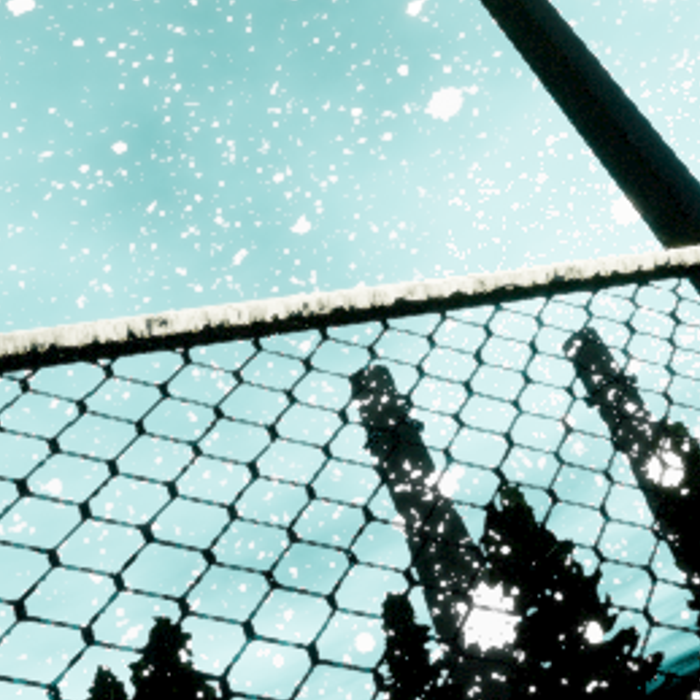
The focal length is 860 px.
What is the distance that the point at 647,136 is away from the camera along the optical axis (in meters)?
3.27

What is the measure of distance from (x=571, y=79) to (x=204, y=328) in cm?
228

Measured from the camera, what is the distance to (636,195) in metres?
3.24

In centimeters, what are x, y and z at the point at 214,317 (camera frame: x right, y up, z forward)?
(-29, 9, 190)

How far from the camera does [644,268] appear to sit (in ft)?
7.83

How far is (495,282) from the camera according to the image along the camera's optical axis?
7.22 feet

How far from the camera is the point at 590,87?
3.37 metres

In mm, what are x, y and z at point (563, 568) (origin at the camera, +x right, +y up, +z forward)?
(8938, -8672, 37313)

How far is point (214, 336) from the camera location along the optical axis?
189 centimetres

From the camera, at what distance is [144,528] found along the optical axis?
1.58 m

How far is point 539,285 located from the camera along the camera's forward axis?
2247 mm

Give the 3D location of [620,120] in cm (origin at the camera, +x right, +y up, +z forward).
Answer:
(106, 93, 328)

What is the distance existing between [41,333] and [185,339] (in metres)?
0.29

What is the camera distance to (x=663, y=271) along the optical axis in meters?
2.41
